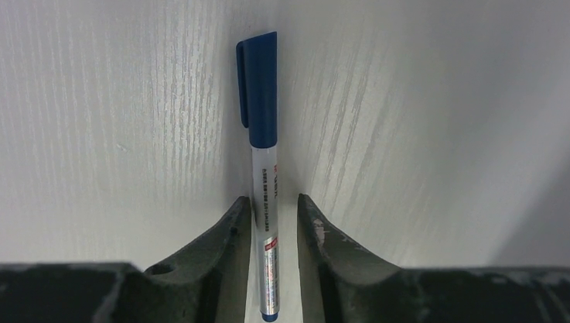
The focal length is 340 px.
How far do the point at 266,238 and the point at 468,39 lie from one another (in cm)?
11.2

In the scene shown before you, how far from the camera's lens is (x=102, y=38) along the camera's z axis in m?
0.116

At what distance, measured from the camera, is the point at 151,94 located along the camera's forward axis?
126mm

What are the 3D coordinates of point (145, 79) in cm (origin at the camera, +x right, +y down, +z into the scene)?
(-5.2, -3.1, 12.3)

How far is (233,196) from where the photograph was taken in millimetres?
148

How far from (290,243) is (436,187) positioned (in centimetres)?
7.2

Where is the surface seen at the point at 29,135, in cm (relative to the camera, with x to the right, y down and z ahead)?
(-10.2, -1.0, 13.0)

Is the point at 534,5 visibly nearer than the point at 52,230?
Yes

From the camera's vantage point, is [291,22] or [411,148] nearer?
[291,22]

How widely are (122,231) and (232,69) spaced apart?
9.2 cm

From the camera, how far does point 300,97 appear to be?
0.130 metres

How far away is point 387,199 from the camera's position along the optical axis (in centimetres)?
15.3

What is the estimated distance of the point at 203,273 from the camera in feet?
0.221

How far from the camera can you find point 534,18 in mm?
122

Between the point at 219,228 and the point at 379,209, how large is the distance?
0.082m

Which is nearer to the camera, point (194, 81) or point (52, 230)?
point (194, 81)

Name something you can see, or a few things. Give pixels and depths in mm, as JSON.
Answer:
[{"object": "marker", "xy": [264, 128], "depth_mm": 127}]

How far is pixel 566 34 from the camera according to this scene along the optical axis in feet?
0.410
